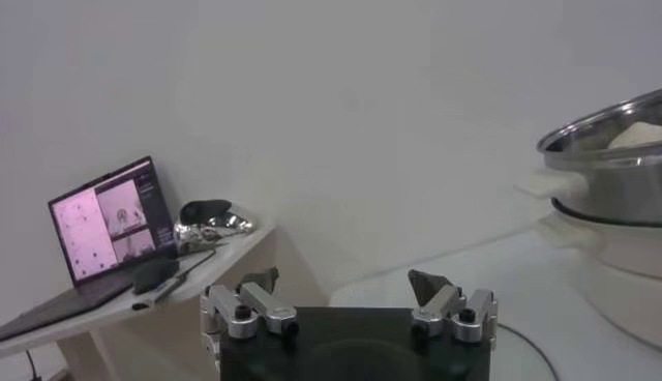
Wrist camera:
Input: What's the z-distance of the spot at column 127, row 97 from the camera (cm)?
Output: approximately 83.9 cm
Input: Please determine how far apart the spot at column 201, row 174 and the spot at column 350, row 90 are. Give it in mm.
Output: approximately 417 mm
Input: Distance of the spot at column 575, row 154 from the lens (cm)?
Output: approximately 32.5 cm
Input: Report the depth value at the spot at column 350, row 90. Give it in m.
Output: approximately 0.723 m
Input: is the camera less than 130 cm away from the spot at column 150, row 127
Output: yep
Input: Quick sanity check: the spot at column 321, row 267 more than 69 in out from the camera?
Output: nope
